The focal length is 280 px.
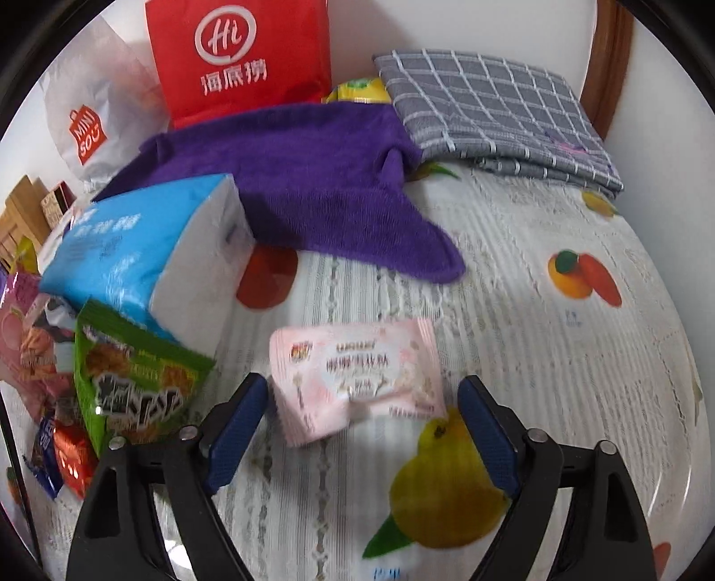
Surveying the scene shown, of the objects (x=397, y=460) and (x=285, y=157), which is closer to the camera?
(x=397, y=460)

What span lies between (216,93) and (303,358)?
0.360 metres

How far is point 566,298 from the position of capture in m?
0.144

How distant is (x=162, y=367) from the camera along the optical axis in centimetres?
8.9

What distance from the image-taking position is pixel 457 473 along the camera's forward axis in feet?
0.308

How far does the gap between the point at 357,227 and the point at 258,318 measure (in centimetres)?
7.2

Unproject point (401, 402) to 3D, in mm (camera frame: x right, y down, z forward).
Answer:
(15, 38, 103)

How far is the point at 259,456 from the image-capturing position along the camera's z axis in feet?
0.323

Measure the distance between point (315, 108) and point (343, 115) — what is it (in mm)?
36

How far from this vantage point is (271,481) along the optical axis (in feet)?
0.302

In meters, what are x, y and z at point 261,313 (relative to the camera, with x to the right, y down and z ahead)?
(-0.054, 0.005, 0.138)

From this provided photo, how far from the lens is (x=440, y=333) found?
13.2 cm

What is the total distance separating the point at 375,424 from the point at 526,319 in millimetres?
100

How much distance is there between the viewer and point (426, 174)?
8.40 inches

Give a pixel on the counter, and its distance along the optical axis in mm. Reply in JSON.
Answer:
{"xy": [559, 349], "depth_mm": 124}

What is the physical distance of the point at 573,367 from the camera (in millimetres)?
118

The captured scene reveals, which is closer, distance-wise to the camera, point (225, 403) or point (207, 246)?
point (225, 403)

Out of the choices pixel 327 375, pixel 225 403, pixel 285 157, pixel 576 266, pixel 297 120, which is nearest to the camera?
pixel 225 403
